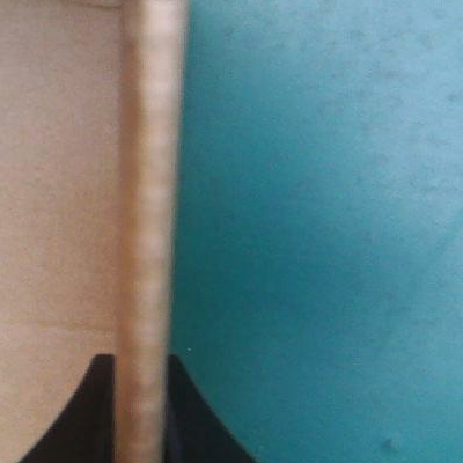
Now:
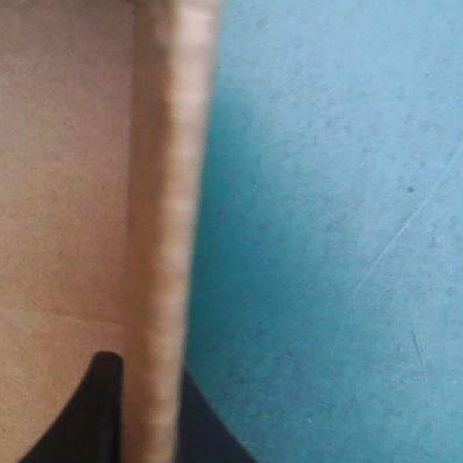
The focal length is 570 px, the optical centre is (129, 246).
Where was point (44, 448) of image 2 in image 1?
on the gripper
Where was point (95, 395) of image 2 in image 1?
on the gripper
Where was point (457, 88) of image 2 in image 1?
out of view
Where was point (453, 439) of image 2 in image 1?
hidden
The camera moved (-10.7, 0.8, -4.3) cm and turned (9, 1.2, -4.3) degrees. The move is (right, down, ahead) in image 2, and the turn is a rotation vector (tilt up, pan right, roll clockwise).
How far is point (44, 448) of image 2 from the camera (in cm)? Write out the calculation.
In image 1: it moves with the camera, so can't triangulate
Depth ≈ 8.3 cm
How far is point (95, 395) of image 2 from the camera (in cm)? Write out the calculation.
In image 1: it moves with the camera, so can't triangulate
Depth ≈ 9.9 cm
